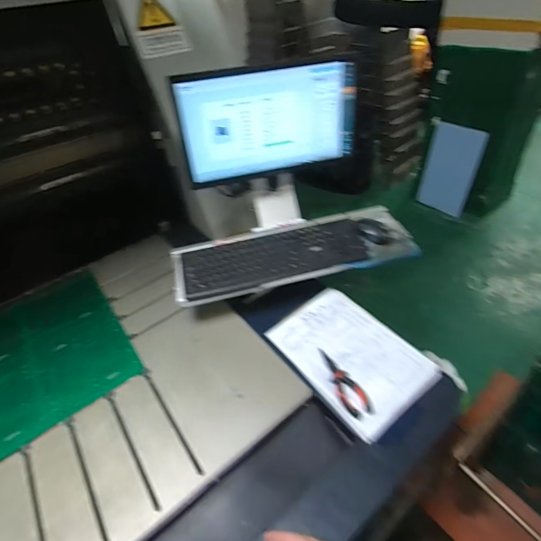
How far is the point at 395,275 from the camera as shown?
213.1 cm

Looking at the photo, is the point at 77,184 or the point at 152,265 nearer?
the point at 152,265

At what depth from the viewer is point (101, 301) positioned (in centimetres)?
97.0

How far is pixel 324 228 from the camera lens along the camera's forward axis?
3.131ft

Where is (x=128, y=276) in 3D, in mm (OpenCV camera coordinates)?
(-397, 9, 1023)

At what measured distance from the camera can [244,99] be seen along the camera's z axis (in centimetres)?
77.4

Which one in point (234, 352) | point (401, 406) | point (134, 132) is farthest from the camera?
point (134, 132)

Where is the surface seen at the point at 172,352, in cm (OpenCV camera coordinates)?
(-22.0, 17.5, 83.8)

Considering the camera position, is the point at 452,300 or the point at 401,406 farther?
the point at 452,300

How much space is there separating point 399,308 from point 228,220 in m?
1.317

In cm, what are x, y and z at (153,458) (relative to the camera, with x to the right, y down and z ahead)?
(-20.6, 32.3, 68.4)

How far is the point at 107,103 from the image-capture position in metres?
1.190

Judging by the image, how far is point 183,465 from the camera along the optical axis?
0.670m

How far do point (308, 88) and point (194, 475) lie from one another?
0.802m

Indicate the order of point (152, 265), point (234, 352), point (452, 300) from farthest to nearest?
point (452, 300) > point (152, 265) > point (234, 352)

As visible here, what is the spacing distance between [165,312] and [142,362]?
0.139 metres

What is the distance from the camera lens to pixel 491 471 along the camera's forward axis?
3.091ft

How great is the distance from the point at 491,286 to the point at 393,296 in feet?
2.472

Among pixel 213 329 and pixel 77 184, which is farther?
pixel 77 184

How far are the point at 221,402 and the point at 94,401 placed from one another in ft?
0.878

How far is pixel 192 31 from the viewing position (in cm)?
101.7

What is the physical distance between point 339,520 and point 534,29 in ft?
8.065

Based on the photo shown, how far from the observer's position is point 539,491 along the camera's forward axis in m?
0.819
